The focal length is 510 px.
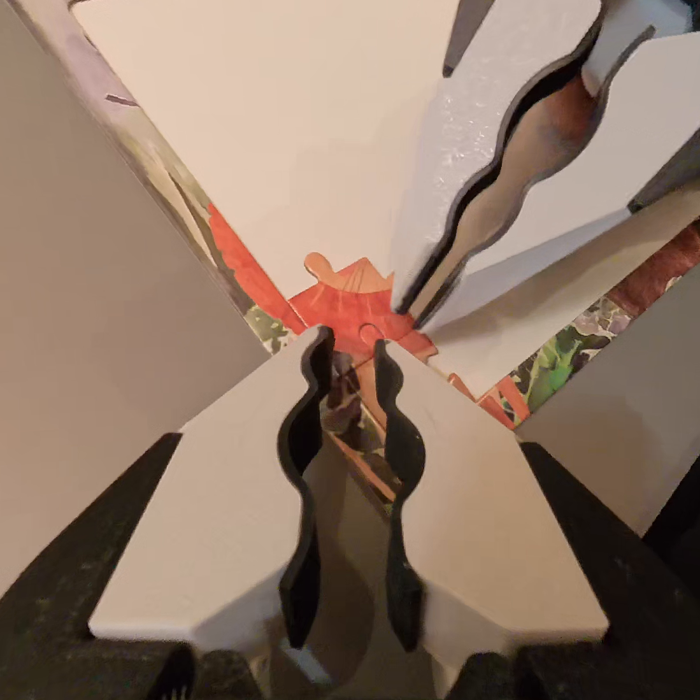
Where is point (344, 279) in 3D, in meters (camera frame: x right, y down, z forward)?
(-0.002, -0.023, 0.177)

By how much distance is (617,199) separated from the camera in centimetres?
13.4

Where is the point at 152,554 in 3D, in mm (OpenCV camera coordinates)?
(-28, 30, 72)

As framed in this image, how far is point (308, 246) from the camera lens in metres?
0.18

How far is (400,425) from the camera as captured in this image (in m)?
0.10

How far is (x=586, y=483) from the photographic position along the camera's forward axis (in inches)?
6.90

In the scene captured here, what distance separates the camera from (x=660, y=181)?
131 millimetres

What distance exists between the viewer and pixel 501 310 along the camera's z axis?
191 millimetres

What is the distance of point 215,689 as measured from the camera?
2.16 inches

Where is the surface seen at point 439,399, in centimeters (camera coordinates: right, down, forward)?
(1.9, 1.1, 10.7)

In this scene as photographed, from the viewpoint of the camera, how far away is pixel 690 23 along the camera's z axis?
141 millimetres

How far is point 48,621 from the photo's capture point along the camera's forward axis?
63mm
